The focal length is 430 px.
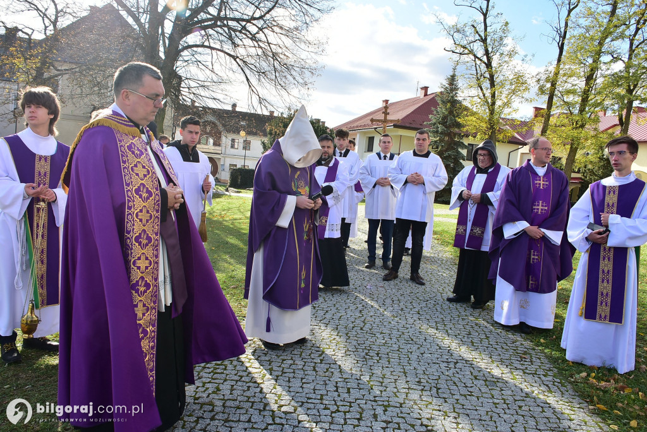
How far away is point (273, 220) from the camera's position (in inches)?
153

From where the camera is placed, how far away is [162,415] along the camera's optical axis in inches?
102

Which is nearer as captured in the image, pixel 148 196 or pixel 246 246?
pixel 148 196

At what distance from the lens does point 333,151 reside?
22.4 ft

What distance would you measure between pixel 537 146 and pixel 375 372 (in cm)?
319

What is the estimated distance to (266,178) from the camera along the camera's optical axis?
12.9ft

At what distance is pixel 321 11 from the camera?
15672 mm

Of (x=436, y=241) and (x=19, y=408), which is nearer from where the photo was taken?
(x=19, y=408)

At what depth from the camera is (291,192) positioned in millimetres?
4047

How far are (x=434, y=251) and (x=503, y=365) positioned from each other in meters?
5.86

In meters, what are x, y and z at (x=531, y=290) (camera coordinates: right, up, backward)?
(2.35, -0.84, -4.84)

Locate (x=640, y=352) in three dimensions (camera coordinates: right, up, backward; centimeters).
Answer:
(339, -146, -457)

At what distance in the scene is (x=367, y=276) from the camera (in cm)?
706

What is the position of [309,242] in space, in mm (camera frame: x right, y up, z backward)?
(-134, -265, -4215)

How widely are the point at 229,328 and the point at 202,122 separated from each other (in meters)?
15.8

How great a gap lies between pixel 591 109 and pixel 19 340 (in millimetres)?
16351

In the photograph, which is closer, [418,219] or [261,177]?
[261,177]

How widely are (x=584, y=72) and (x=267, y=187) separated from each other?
1501 centimetres

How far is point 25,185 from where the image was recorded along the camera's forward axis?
3539mm

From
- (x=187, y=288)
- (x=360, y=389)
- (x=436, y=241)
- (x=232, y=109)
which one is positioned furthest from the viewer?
(x=232, y=109)

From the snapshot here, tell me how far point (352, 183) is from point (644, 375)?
505 centimetres

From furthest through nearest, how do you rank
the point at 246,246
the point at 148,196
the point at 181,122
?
the point at 246,246
the point at 181,122
the point at 148,196

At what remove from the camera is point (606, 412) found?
328 centimetres
